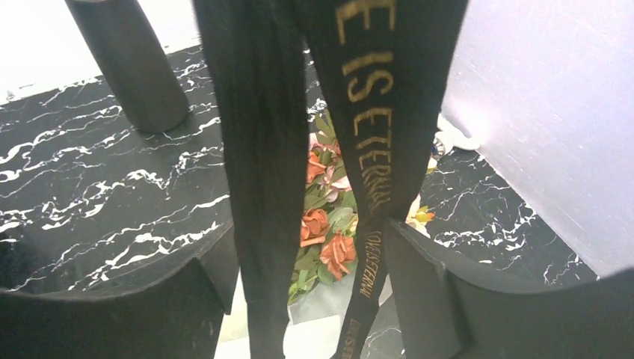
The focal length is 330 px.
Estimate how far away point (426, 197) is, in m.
0.490
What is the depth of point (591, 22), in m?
0.340
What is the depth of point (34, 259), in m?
0.418
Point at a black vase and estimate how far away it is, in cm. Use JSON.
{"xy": [115, 28], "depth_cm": 38.0}
